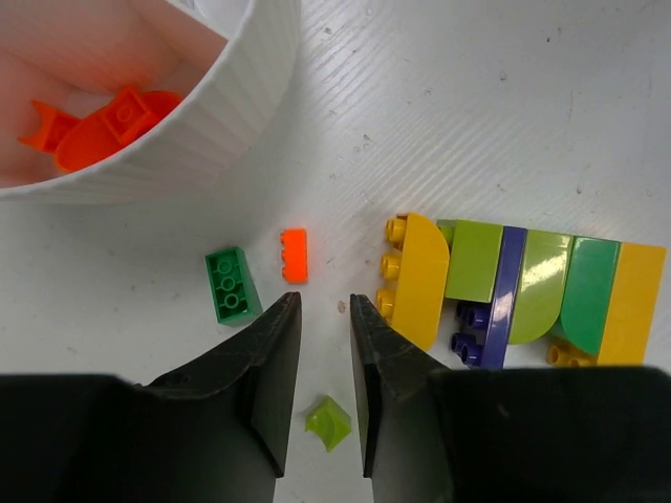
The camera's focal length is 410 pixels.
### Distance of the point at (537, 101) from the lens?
18.7cm, roughly.

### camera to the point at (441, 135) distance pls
Roughly 18.8cm.

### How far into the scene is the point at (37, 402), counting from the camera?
Roughly 3.3cm from the viewpoint.

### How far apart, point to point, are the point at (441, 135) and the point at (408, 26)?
Around 5.1cm.

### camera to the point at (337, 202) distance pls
It's about 19.0cm away.

